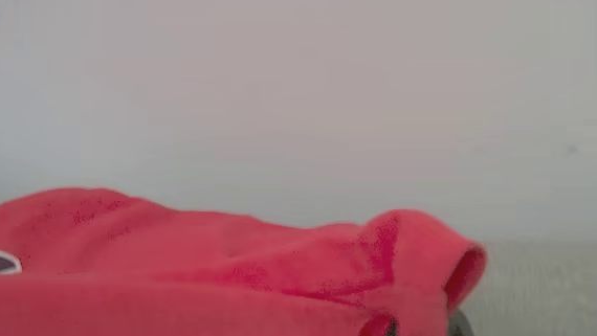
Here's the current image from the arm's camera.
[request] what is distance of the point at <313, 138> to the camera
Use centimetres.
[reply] The camera is 41.4 centimetres from the point at <313, 138>.
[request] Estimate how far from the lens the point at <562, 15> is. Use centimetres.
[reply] Maybe 30.9 centimetres.
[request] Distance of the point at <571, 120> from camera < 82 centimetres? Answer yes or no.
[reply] Yes
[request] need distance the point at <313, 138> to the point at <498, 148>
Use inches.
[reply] Looks like 5.6 inches.
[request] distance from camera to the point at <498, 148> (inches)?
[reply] 15.0 inches, roughly.
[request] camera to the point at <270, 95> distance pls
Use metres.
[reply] Depth: 0.397 metres.
